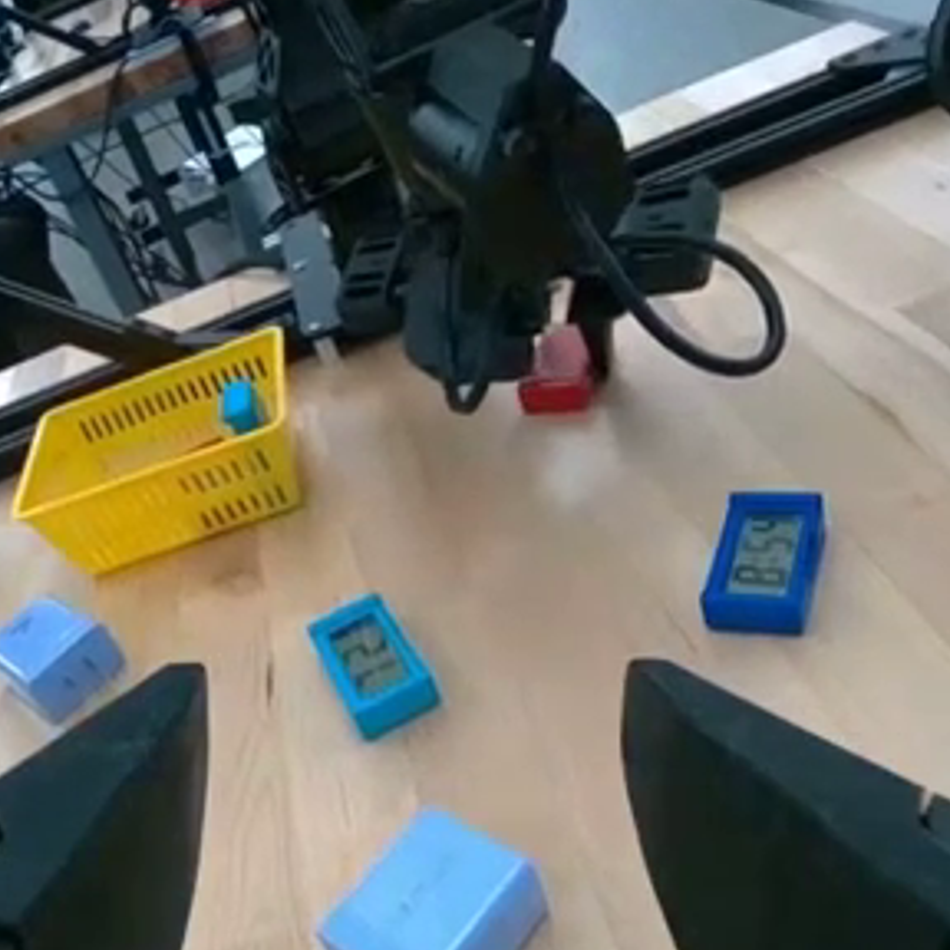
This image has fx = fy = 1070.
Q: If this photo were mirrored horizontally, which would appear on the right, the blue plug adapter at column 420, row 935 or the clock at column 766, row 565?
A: The blue plug adapter.
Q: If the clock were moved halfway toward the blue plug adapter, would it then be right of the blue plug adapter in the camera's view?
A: Yes.
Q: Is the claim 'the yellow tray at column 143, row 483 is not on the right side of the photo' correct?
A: Yes.
